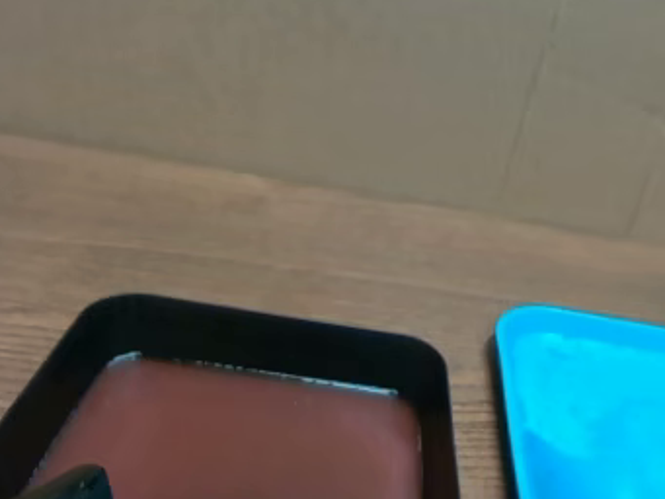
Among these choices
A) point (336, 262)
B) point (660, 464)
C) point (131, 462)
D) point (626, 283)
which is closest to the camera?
point (131, 462)

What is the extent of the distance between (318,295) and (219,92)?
9.70 inches

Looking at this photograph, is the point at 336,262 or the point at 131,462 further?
the point at 336,262

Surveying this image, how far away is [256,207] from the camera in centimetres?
56.1

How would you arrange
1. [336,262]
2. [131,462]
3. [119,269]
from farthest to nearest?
1. [336,262]
2. [119,269]
3. [131,462]

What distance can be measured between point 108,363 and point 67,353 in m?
0.040

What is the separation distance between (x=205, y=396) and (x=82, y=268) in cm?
15.5

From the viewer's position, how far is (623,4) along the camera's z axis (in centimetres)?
54.2

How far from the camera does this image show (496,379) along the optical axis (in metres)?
0.395

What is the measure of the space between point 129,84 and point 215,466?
16.13 inches

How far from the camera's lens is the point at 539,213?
2.084 feet

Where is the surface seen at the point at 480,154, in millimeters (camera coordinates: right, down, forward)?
(146, -93, 612)

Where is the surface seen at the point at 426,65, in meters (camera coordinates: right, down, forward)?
(0.086, -0.168, 0.578)

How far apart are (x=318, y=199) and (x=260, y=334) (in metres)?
0.265

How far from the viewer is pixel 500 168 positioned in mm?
617

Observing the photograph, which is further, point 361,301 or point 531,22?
point 531,22

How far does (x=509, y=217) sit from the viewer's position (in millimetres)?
634

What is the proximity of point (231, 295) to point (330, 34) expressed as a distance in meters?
0.266

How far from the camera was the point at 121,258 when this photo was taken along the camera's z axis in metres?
0.460

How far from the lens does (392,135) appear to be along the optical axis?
1.996 ft

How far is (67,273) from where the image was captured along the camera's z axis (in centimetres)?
43.4

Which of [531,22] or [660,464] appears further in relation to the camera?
[531,22]

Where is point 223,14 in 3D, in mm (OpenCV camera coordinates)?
(-91, -201, 570)
